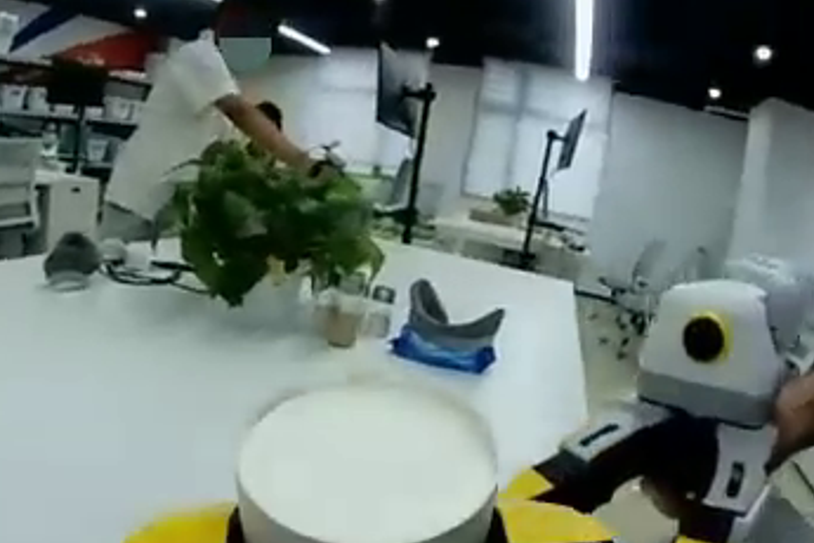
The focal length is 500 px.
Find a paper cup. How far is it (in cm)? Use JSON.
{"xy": [364, 478], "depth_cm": 8.6}
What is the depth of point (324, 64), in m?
5.915
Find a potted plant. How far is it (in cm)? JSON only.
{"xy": [260, 223], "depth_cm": 74.2}
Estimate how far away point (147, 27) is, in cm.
550.1
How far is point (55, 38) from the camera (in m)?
4.650
